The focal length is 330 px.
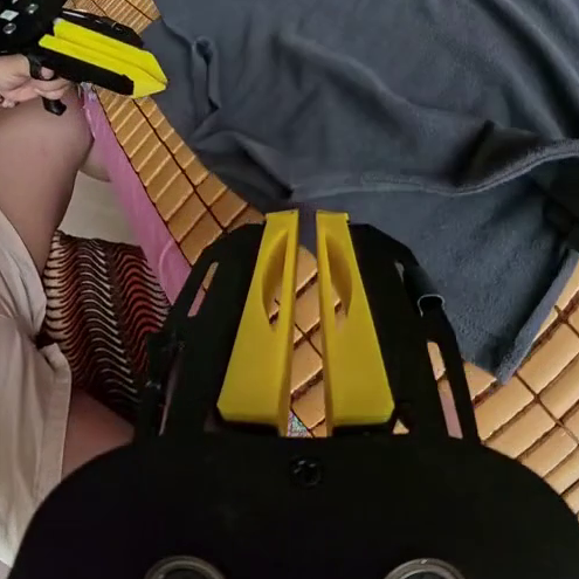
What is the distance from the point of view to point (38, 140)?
14.27 inches

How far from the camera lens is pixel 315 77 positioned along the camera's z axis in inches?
7.78

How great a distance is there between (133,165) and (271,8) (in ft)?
0.645

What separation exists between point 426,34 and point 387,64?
0.039 meters

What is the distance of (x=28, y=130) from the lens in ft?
1.152

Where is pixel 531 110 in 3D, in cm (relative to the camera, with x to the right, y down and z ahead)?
(14.4, -9.7, 13.9)

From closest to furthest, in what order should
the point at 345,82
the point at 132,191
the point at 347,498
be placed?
the point at 347,498 → the point at 345,82 → the point at 132,191

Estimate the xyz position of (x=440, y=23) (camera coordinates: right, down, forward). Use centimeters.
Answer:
(10.7, -17.9, 16.1)

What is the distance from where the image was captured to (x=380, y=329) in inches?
3.06

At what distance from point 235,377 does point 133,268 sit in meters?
0.462

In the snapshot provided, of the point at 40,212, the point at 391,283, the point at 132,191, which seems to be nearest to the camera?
the point at 391,283

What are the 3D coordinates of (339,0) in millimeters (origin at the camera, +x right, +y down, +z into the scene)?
(39, -229, 193)

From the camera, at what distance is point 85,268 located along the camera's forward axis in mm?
412

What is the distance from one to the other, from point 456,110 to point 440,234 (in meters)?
0.078

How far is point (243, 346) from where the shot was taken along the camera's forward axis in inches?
3.02

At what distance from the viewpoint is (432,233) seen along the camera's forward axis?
16.9 cm

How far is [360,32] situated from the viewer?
186 mm

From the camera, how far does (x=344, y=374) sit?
71 millimetres

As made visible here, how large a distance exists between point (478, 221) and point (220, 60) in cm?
24.7

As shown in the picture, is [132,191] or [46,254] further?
[46,254]

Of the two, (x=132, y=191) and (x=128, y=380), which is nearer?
(x=132, y=191)

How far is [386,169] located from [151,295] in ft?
1.330

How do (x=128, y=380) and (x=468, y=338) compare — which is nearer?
(x=468, y=338)
